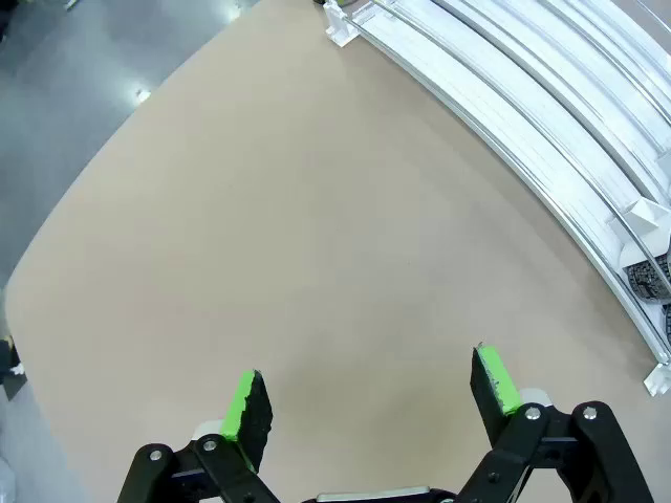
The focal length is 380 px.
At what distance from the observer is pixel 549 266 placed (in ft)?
0.74

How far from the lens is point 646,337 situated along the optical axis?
19.5cm

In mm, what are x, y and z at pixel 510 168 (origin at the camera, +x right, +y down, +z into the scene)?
(120, -60, 236)

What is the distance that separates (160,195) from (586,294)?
0.33 m

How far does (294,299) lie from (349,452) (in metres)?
0.11

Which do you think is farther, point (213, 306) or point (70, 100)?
point (70, 100)

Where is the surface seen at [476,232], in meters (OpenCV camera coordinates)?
(0.093, -0.016, 0.237)

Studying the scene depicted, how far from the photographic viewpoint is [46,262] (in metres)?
0.32

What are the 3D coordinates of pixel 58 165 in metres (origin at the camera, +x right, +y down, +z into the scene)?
(-1.382, -0.456, 1.502)

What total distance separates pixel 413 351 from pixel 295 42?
0.846 feet

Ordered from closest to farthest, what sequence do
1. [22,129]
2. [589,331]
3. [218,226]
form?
[589,331] < [218,226] < [22,129]

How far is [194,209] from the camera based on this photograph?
0.924 feet

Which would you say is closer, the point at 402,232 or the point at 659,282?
the point at 659,282

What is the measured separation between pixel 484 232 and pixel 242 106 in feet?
0.68

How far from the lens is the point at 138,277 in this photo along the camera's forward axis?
0.29 metres

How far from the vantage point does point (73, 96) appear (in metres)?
1.55

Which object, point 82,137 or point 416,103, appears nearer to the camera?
point 416,103

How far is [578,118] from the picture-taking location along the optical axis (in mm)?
223

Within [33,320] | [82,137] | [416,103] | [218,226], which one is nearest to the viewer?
[416,103]

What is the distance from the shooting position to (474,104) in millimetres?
239

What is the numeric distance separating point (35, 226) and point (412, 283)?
201.4 centimetres

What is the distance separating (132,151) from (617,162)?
39.9 centimetres

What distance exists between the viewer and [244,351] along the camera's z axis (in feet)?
0.86
